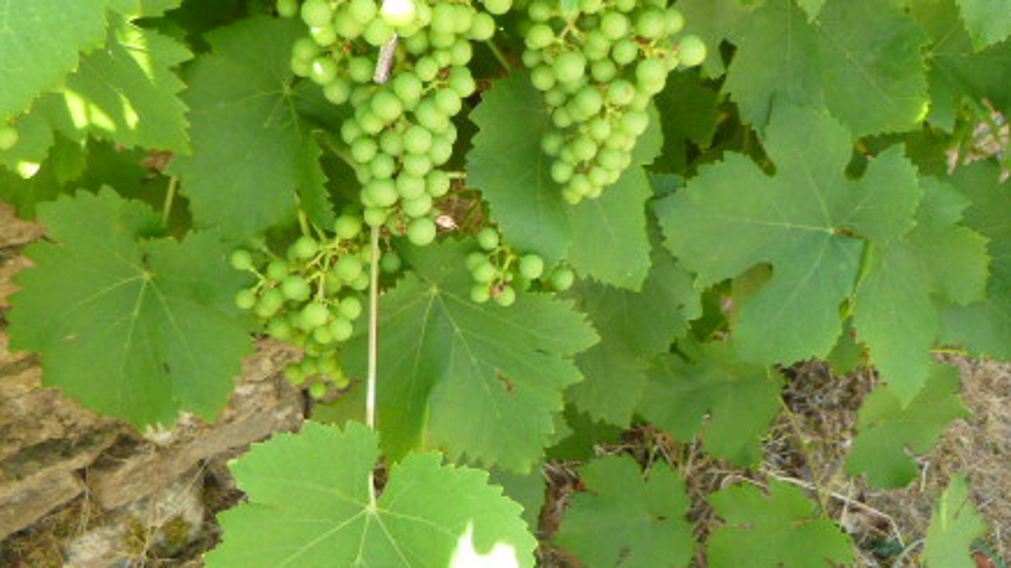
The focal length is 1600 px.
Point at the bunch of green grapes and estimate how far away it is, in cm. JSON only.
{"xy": [411, 66], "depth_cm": 64.0}
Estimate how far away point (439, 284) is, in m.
0.754
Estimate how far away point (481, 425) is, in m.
0.759
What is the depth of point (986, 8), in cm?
75.4
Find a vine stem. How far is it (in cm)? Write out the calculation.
Position in the image: (372, 335)
Opposite edges: (369, 427), (376, 226)
Apparent span = √((376 − 369)² + (427 − 226)²) = 201 px
Real span ≈ 9.1 cm
Distance = focal length × real span / apparent span = 1600 × 9.1 / 201 = 72.4 cm
